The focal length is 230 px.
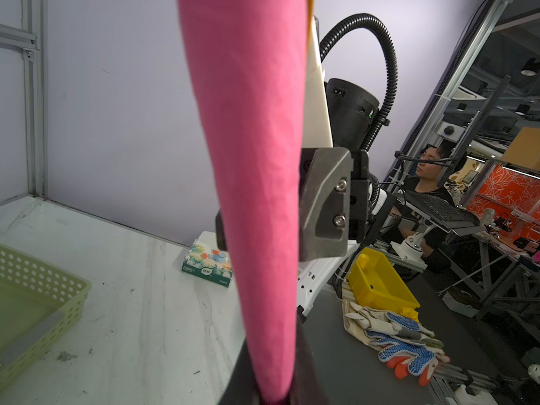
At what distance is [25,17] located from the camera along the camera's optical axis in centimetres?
54.2

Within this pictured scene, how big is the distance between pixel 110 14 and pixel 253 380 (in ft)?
2.54

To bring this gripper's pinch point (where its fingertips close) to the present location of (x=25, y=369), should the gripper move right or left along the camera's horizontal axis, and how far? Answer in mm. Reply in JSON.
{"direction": "left", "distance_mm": 380}

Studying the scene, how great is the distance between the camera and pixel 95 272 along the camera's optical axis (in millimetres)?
546

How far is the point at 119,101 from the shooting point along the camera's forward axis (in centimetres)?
62.5

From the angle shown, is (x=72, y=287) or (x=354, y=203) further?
(x=72, y=287)

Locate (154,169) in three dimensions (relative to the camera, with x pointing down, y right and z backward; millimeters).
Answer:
(-91, -346, -695)

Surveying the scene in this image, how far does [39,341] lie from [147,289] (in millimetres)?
217

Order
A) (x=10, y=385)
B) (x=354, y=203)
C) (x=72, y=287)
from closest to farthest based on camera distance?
(x=354, y=203)
(x=10, y=385)
(x=72, y=287)

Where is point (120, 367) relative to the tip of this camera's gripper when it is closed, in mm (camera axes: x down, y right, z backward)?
(222, -264, -317)

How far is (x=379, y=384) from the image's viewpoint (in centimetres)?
56.6

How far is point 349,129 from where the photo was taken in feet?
0.69

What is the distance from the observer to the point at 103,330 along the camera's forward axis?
451 mm

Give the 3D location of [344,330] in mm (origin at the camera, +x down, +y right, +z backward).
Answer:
(356, 222, -674)

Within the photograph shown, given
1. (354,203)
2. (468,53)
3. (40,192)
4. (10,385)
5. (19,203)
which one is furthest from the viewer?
(40,192)

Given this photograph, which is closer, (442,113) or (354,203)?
(354,203)

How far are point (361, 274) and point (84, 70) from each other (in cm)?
100.5

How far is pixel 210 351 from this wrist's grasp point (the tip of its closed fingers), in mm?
483

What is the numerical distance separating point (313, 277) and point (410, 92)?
532mm

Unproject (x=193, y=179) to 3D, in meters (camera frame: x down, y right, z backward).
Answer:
(-0.065, -0.234, -0.705)

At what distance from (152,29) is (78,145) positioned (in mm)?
376

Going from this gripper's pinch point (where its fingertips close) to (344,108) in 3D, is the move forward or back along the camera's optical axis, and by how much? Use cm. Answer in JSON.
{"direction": "forward", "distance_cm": 11.4}

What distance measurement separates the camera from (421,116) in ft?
2.06

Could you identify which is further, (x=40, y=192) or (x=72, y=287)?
(x=40, y=192)

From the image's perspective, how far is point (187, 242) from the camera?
78.8cm

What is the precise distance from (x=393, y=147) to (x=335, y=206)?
0.64 meters

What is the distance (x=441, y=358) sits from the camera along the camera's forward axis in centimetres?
63.7
